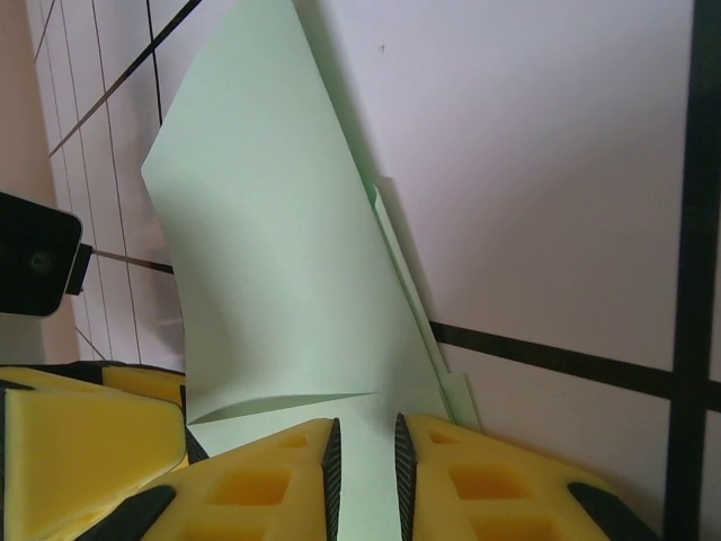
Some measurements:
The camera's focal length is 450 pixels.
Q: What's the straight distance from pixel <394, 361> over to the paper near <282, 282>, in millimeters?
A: 40
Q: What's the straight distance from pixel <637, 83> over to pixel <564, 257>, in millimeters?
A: 25
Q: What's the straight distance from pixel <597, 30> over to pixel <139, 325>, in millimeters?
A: 291
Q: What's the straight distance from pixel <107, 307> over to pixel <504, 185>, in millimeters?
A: 368
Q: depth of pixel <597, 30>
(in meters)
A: 0.060
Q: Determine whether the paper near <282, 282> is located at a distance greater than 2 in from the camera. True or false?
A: True
